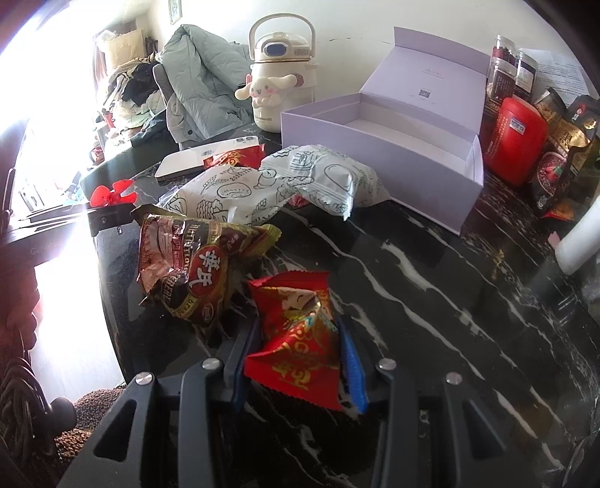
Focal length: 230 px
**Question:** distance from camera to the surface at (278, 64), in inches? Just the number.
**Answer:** 8.8

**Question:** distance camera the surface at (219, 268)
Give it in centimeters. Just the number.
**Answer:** 12.0

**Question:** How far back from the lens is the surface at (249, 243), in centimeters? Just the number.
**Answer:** 13.4

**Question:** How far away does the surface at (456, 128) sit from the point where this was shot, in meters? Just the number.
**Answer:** 0.267

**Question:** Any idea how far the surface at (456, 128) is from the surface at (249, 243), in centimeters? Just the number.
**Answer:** 38.0

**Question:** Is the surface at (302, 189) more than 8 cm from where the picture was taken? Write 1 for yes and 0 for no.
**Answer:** 1

